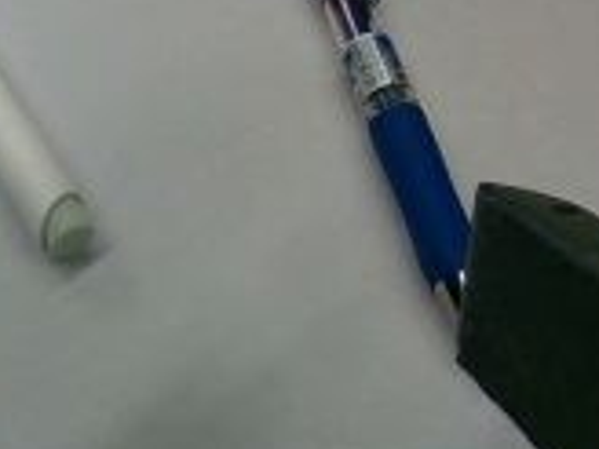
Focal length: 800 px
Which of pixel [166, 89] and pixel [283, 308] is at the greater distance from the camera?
pixel [166, 89]
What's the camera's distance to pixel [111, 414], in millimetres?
142 millimetres
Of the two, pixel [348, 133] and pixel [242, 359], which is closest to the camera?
pixel [242, 359]
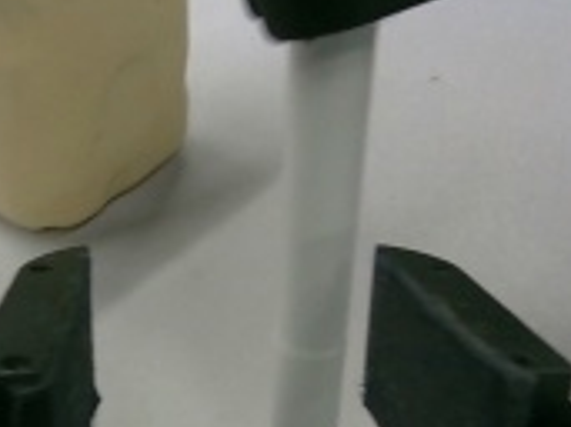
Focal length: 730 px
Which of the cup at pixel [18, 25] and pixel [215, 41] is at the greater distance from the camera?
pixel [215, 41]
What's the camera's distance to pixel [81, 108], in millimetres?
210 millimetres
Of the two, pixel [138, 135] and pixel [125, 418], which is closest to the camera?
pixel [125, 418]
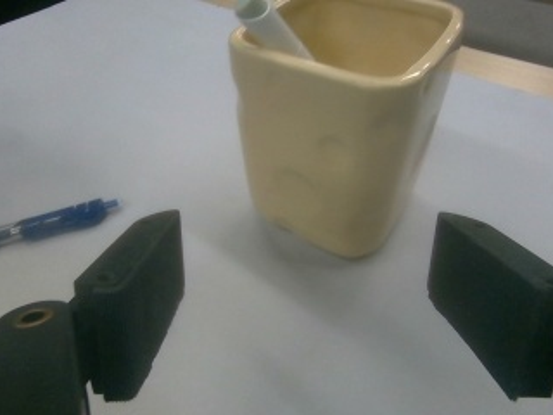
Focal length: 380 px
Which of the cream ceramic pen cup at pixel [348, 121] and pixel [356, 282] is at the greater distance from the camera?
pixel [356, 282]
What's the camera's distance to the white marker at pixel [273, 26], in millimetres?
140 millimetres
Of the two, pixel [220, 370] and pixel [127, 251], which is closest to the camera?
pixel [127, 251]
